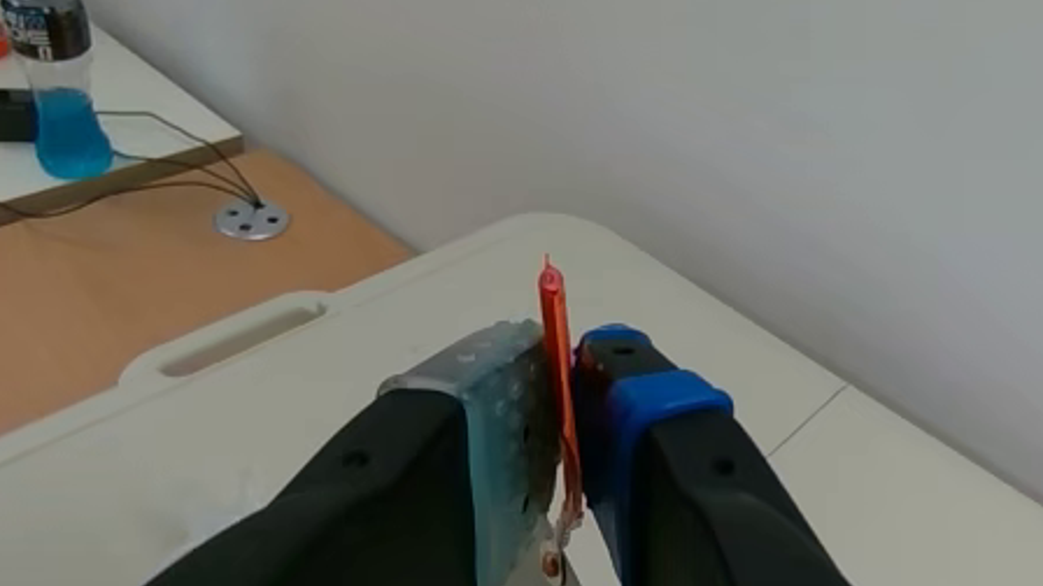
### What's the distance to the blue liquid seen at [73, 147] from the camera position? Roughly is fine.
about 37 inches

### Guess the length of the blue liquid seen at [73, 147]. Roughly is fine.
about 4 inches

